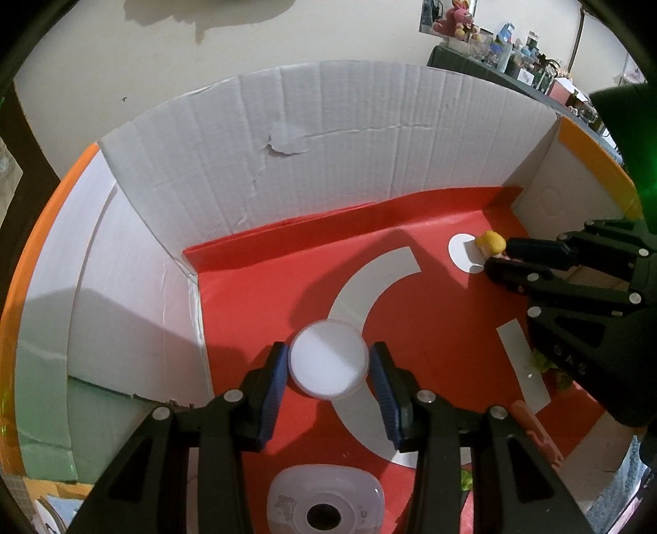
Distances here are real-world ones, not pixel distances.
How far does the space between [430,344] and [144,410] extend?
5.49 inches

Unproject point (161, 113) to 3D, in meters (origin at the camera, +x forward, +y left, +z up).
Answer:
(0.063, 0.063, 0.065)

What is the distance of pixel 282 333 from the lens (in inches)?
5.25

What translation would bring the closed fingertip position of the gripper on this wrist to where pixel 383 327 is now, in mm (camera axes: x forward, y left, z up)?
(5, -30, 12)

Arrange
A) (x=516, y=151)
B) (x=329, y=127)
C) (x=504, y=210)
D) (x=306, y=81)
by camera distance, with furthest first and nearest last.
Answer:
(x=504, y=210)
(x=516, y=151)
(x=329, y=127)
(x=306, y=81)

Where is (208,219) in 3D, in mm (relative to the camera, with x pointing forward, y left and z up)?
(116, 62, 34)

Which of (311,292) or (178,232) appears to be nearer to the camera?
(178,232)

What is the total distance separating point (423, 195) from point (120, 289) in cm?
16.9

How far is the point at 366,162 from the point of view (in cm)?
11.9

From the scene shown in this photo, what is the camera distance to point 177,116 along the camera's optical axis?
0.067 m

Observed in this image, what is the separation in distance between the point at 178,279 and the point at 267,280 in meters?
0.053

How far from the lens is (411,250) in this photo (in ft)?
0.518

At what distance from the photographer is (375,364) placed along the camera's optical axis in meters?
0.107

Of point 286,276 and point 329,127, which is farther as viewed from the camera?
point 286,276

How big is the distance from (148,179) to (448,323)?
0.565 feet

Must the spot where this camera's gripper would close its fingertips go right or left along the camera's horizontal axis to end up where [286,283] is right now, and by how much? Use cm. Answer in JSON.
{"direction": "left", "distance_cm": 2.5}

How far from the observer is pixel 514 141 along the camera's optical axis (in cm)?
11.7

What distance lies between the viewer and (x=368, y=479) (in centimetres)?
8.2

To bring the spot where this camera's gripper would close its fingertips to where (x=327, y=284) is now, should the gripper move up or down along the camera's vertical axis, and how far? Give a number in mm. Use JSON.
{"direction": "up", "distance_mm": 35}

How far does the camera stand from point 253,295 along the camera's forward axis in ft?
0.468

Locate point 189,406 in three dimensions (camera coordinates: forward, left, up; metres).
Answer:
(0.094, 0.065, -0.056)

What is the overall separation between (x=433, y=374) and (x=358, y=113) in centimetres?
13.6

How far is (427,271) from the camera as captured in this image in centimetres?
15.1

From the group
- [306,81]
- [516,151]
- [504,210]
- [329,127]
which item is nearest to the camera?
[306,81]

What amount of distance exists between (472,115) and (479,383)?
0.500 feet

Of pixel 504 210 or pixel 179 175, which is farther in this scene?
pixel 504 210

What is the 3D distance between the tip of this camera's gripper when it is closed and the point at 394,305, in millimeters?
46
